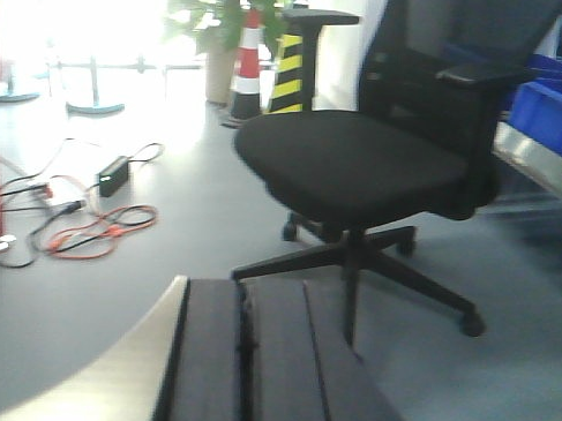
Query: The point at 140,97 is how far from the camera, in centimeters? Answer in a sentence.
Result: From the viewpoint of this photo, the point at 140,97 is 295.2 cm away.
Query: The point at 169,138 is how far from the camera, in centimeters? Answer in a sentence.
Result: From the viewpoint of this photo, the point at 169,138 is 247.9 cm away.
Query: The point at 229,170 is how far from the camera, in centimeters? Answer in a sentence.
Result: From the viewpoint of this photo, the point at 229,170 is 224.0 cm away.
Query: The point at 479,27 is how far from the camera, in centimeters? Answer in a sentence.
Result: From the viewpoint of this photo, the point at 479,27 is 128.6 cm away.
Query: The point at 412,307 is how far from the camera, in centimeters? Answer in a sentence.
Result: From the viewpoint of this photo, the point at 412,307 is 160.2 cm away.
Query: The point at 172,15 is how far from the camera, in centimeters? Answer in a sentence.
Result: From the viewpoint of this photo, the point at 172,15 is 263.2 cm away.
